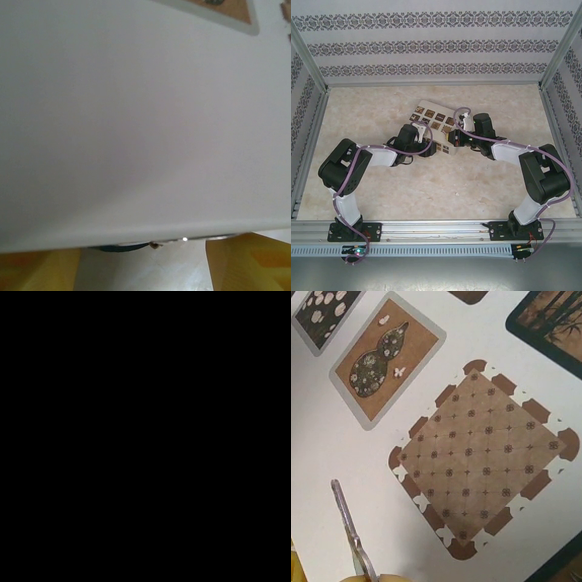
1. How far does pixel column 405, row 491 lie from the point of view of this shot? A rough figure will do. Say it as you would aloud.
Eleven centimetres.
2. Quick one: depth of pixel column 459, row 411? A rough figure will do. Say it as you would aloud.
Eleven centimetres.
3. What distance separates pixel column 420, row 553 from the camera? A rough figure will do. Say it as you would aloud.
Ten centimetres.
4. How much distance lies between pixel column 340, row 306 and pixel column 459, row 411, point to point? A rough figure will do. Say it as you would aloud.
Eight centimetres.
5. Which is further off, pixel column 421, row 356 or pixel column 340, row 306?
Pixel column 340, row 306.
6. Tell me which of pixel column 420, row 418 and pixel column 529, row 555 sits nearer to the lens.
Pixel column 529, row 555.
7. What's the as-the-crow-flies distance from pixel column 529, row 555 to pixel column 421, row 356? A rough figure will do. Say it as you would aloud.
Six centimetres.
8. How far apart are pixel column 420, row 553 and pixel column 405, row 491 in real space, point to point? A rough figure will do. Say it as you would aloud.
Two centimetres.
